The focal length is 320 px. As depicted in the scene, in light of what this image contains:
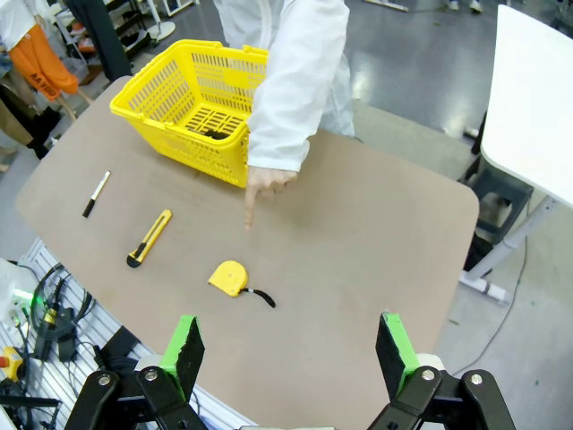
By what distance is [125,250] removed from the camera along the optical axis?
645mm

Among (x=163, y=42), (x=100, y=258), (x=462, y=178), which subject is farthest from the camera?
(x=163, y=42)

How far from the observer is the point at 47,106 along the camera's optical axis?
227.3 cm

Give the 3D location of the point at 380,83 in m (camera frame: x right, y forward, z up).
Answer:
(0.657, 2.084, 0.975)

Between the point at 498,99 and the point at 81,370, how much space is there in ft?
4.452

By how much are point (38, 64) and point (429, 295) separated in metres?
2.659

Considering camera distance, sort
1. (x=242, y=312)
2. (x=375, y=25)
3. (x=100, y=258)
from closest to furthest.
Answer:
(x=242, y=312), (x=100, y=258), (x=375, y=25)

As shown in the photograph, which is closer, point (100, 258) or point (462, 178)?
point (100, 258)

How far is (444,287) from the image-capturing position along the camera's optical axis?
1.754 ft

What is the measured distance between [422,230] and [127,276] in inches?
23.53

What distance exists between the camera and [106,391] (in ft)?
0.265

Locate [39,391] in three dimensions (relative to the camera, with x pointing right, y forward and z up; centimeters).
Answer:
(-70.0, 63.7, -47.8)

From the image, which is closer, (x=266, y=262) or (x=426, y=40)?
(x=266, y=262)

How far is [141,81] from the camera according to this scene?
63.7 cm

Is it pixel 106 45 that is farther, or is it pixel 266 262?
pixel 106 45

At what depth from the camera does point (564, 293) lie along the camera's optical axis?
127.0 cm

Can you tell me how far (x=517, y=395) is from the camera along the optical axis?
1105 millimetres

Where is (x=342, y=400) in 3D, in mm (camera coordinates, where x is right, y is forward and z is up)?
(89, 468, -286)

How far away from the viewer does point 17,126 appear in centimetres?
176.1

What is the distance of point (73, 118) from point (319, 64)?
102.12 inches

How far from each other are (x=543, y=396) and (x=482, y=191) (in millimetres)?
1080

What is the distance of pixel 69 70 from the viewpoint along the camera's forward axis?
2.510 m

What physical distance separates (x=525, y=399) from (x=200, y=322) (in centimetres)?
154.8
